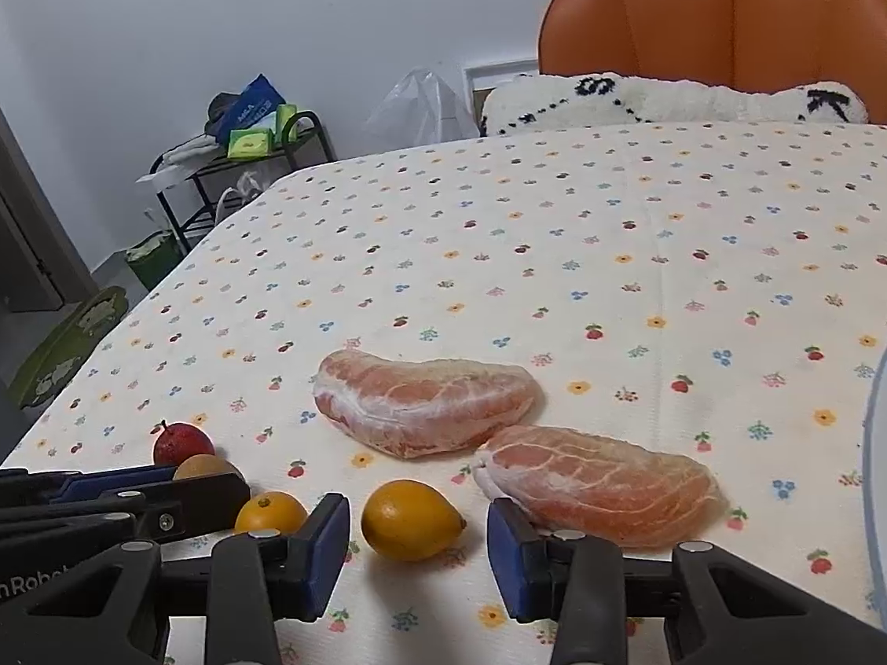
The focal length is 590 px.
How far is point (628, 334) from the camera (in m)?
0.215
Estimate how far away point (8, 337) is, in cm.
250.6
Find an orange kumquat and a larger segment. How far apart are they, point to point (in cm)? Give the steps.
Orange kumquat: at (412, 519), depth ≈ 15.7 cm
Larger segment: at (423, 403), depth ≈ 19.0 cm
Offset in the image plane ≈ 3.0 cm
Depth offset = 19.0 - 15.7 = 3.3 cm
Distance = √(offset in the image plane² + depth offset²) = √(3.0² + 3.3²) = 4.5 cm
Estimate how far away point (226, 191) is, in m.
1.703
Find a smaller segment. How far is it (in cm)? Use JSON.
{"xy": [601, 485], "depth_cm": 14.5}
